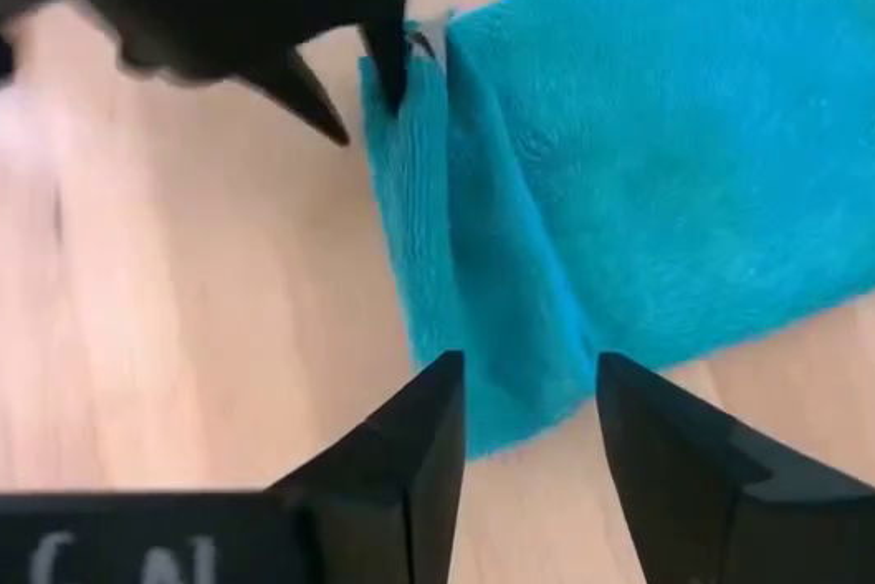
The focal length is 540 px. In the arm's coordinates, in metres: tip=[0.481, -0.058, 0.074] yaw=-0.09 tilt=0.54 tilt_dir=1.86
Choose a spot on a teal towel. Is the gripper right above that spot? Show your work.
Teal towel: at (683, 157)
Spot straight below the gripper: (572, 374)
Error right in the image ≈ 0.040 m
Error up in the image ≈ 0.073 m
Image right, in the arm's axes = (cos(yaw), sin(yaw)) = (cos(-0.09), sin(-0.09)) = (0.996, -0.090)
Image up, in the arm's axes = (-sin(yaw), cos(yaw)) = (0.090, 0.996)
Move = error right * image right + error up * image up = 0.040 * (0.996, -0.090) + 0.073 * (0.090, 0.996) = (0.046, 0.069) m
Target = tip + move = (0.481, -0.058) + (0.046, 0.069) = (0.527, 0.011) m
Distance to move = sqrt(0.046^2 + 0.069^2) = 0.083 m
Lined up (within 0.02 m)? 0.083 >= 0.02, so no
